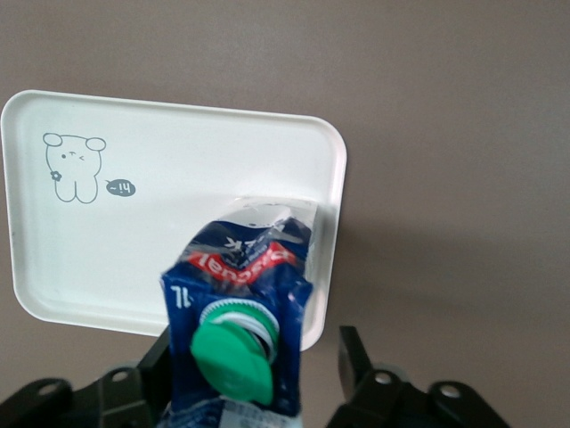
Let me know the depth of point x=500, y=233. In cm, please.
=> Along the camera's viewing axis, point x=500, y=233 is 30.8 centimetres out.
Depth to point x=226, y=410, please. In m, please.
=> In this image, the depth of point x=226, y=410 is roughly 0.130 metres.
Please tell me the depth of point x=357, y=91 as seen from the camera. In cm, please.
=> The camera sees point x=357, y=91 at a depth of 29.2 centimetres.
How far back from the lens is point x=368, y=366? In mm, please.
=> In camera coordinates, point x=368, y=366 has a depth of 119 millimetres.
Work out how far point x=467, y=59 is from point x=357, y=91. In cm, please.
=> The distance separating point x=467, y=59 and point x=357, y=91 is roughly 9.2 centimetres.
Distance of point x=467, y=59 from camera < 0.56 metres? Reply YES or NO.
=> YES
